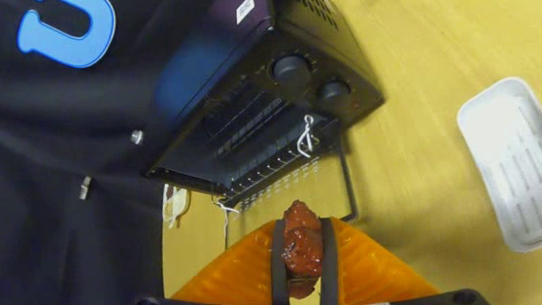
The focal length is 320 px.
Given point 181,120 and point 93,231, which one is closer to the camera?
point 181,120

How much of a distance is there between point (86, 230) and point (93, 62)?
694 millimetres

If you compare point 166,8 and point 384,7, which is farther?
point 166,8

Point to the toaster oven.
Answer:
[261, 105]

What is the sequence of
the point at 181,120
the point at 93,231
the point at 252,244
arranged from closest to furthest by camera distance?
the point at 252,244 < the point at 181,120 < the point at 93,231

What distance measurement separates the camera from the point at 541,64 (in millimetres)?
207

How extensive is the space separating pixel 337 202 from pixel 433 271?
0.510 feet

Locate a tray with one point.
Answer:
(523, 163)

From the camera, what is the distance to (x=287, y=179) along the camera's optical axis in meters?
0.469

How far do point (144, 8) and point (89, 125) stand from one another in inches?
21.12

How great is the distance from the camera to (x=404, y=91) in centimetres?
34.2

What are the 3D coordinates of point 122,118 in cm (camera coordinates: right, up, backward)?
(-50.6, 11.3, -99.9)

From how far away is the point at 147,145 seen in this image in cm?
44.6

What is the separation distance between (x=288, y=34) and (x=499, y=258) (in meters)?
0.296

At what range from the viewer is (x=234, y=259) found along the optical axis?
0.117 m

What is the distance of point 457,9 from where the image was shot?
29.5 centimetres

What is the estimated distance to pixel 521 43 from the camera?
0.227 meters

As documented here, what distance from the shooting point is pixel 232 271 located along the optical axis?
0.356ft

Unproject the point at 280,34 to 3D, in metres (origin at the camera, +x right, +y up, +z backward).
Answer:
(0.007, 0.115, -0.255)
